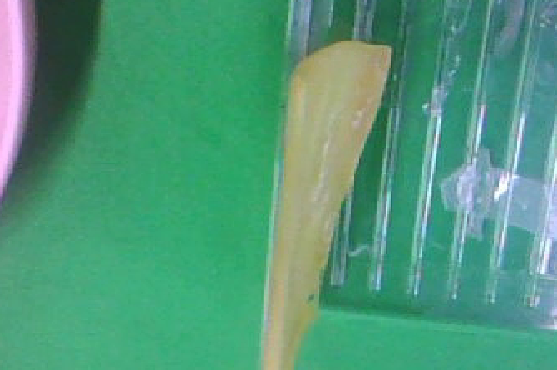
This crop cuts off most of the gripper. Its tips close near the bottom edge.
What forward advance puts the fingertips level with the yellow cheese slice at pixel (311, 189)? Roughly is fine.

Counting only the direction the gripper points, the yellow cheese slice at pixel (311, 189) is ahead of the jaw tips by 0.07 m.

